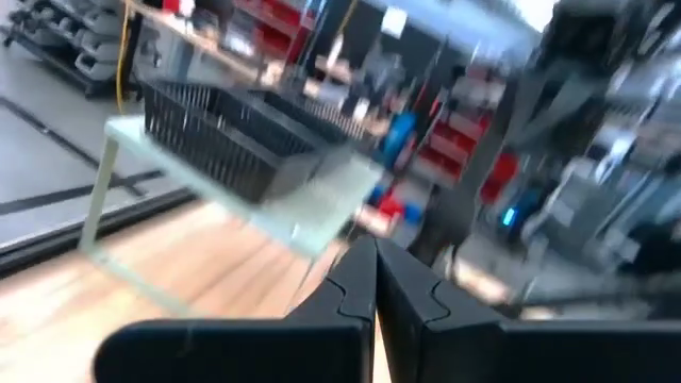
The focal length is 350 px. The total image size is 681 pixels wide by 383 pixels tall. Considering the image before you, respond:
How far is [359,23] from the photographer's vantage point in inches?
136.46

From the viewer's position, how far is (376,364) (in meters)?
0.41

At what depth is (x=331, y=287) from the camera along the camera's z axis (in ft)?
0.23

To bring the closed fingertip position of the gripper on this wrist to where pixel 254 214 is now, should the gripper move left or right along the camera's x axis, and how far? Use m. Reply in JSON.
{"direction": "left", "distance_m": 0.085}

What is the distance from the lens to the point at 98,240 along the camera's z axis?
384 millimetres

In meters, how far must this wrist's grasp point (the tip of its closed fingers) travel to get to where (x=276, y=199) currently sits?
0.23

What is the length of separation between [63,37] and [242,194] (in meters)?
3.04

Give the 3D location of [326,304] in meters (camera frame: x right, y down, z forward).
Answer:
(-0.003, 0.020, 0.064)

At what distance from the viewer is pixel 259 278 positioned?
1.482 ft

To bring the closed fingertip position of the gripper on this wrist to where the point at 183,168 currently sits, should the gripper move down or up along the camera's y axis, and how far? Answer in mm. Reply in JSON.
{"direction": "up", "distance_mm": 42}

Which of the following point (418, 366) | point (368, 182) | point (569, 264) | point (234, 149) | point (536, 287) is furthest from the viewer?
point (536, 287)

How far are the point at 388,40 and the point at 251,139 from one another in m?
3.51

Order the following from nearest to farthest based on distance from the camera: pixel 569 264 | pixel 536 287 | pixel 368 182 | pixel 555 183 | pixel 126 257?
pixel 126 257 < pixel 368 182 < pixel 569 264 < pixel 536 287 < pixel 555 183

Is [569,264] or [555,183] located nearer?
[569,264]

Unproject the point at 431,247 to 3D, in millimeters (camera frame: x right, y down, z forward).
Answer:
(156, 93, 609)

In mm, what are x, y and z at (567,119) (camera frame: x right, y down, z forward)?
(161, -54, 245)

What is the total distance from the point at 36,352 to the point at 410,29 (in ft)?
12.35

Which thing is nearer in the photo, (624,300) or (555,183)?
(624,300)

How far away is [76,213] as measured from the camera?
1484mm

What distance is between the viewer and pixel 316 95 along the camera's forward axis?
210.9 cm

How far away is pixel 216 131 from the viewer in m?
0.27

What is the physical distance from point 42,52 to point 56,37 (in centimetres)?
14.8

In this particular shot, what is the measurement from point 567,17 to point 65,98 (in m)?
2.92

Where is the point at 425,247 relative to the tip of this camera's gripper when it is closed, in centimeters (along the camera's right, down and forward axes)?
(13.5, 7.5, 50.5)

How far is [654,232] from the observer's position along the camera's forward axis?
9.458 ft

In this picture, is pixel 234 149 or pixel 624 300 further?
pixel 624 300

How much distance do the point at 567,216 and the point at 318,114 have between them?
10.524 ft
